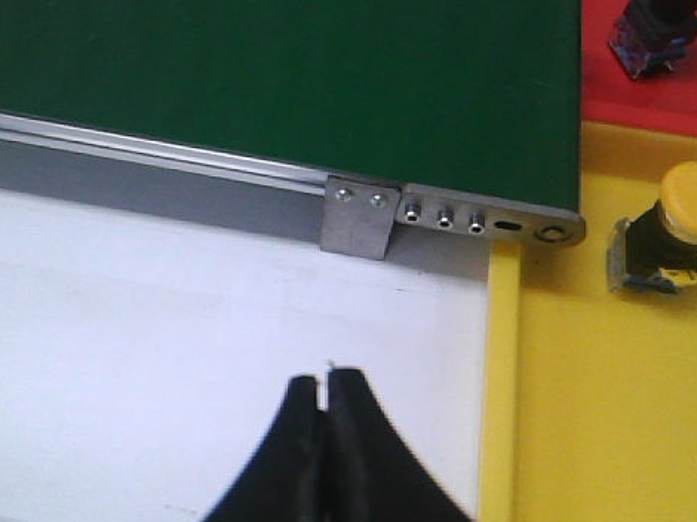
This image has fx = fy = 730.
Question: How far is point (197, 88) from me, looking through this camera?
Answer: Point (197, 88) is at a depth of 32.8 cm.

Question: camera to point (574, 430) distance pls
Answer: The depth of point (574, 430) is 34.6 cm.

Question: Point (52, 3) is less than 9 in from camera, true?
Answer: nope

